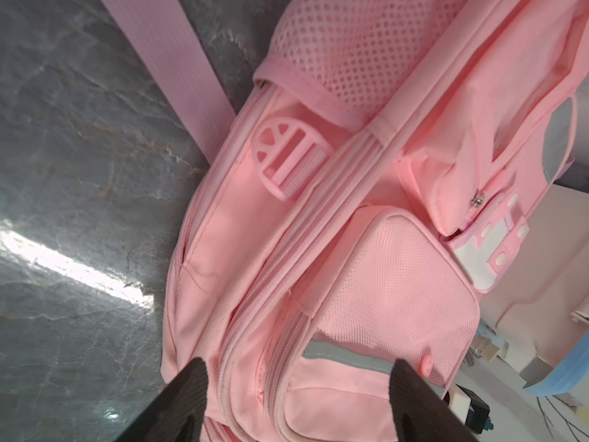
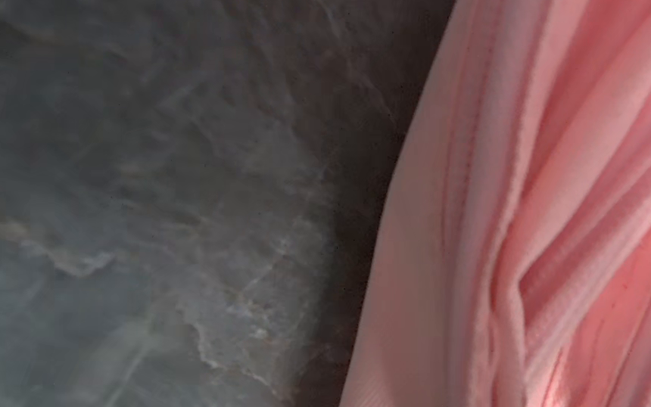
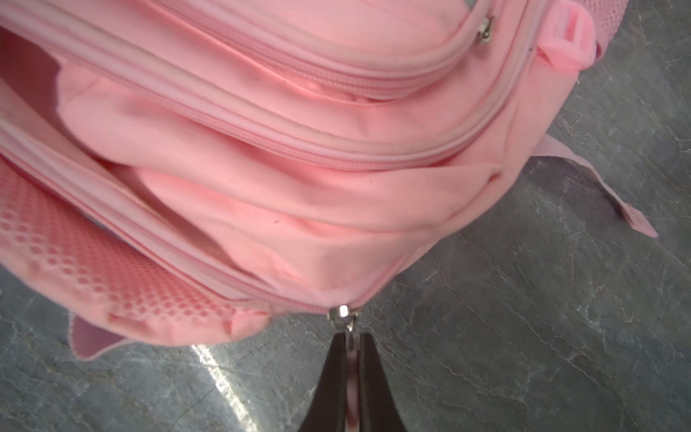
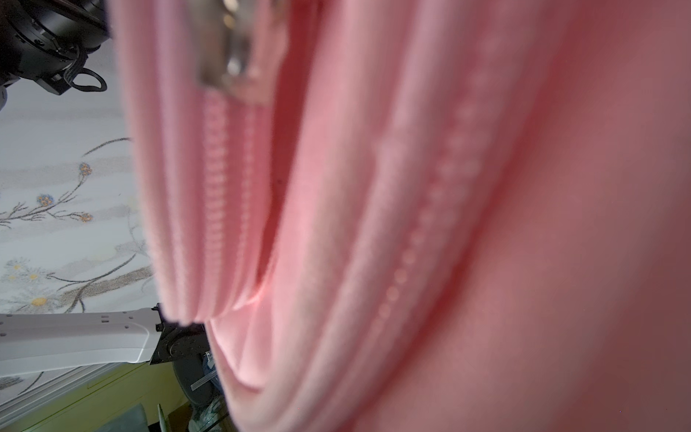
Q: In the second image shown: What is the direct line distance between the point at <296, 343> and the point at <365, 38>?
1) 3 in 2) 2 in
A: 1)
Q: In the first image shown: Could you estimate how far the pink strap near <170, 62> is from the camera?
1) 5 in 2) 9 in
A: 1)
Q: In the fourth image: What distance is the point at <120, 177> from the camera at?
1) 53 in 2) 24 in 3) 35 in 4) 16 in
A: 2)
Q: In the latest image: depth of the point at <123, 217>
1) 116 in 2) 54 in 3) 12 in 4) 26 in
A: 4)
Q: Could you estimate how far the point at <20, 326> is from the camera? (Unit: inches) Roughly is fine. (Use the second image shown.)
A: 4 in
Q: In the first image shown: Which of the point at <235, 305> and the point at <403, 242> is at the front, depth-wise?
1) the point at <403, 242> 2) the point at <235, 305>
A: 2)
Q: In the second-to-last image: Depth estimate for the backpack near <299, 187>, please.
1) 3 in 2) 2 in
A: 1)
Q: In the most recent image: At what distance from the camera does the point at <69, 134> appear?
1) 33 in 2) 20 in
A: 2)
